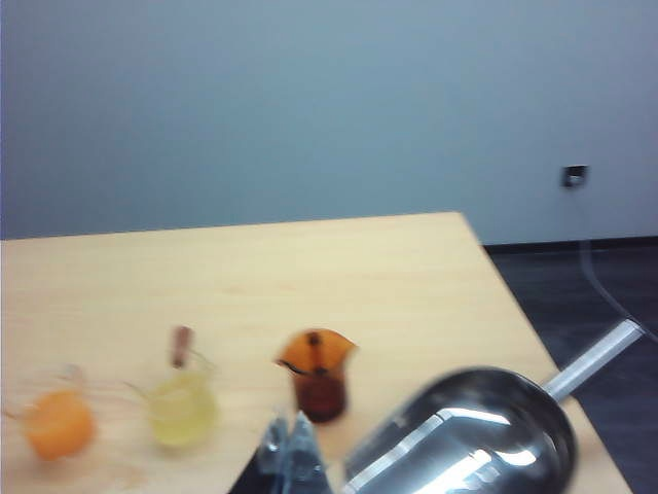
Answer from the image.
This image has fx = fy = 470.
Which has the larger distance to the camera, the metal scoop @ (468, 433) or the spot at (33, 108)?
The spot at (33, 108).

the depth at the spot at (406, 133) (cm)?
177.6 cm.

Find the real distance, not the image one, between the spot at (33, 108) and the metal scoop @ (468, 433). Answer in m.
1.848 m.

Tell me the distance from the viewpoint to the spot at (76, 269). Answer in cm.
67.9 cm.

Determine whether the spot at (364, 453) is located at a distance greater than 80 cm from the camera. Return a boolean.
False

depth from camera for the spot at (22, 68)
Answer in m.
1.572 m.

